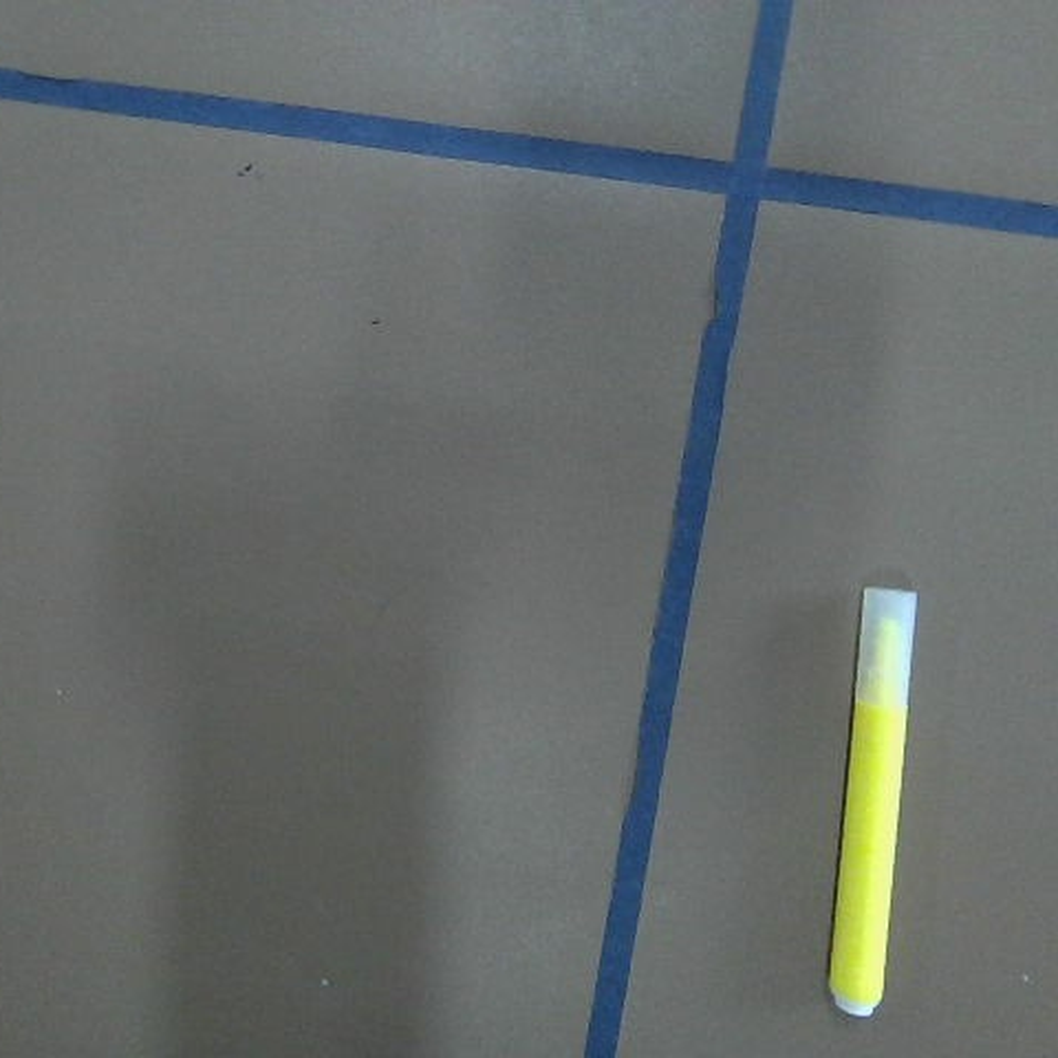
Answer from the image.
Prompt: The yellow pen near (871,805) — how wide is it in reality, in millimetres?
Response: Approximately 18mm.

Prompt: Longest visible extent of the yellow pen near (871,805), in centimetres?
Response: Around 13.7cm, longest side.

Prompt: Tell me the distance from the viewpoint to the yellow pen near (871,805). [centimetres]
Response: The yellow pen near (871,805) sits about 32.0cm away.

